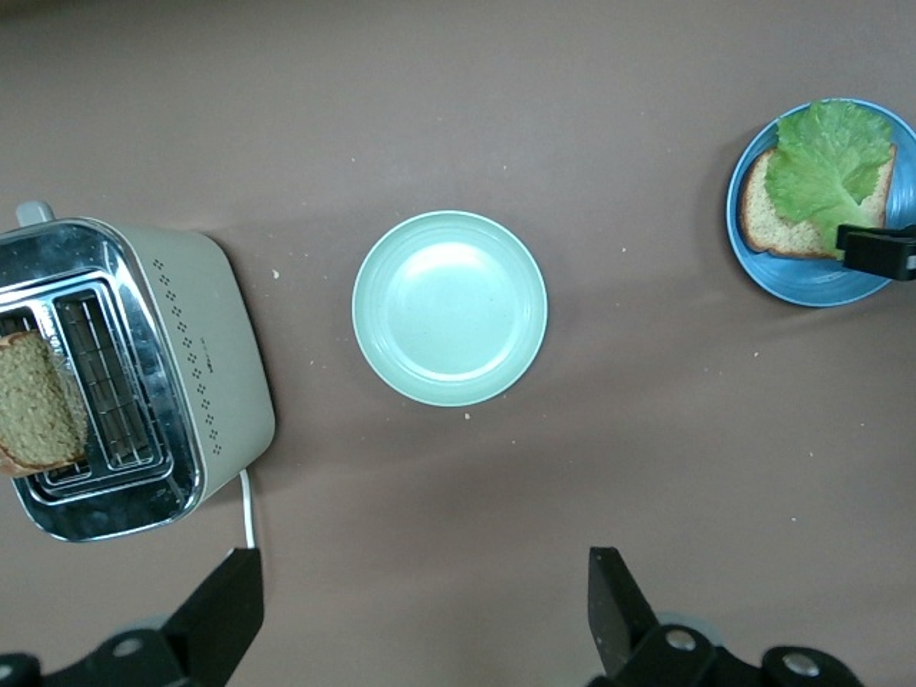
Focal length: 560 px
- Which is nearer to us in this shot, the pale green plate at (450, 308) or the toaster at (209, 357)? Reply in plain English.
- The nearer one is the toaster.
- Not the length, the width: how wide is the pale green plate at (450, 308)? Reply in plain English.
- 20.1 centimeters, roughly.
